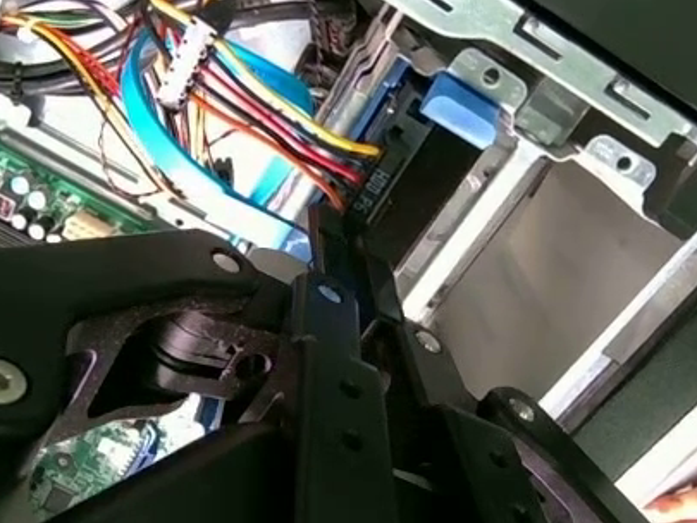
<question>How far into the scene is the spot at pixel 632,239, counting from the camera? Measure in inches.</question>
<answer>8.1in</answer>
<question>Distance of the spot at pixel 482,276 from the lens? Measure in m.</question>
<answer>0.311m</answer>
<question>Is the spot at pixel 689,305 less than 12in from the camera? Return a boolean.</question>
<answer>true</answer>
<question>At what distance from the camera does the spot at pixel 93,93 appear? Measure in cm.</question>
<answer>22.5cm</answer>
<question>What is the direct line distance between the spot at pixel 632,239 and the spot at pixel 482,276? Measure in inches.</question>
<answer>4.3in</answer>
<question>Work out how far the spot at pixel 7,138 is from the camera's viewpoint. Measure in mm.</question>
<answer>303mm</answer>
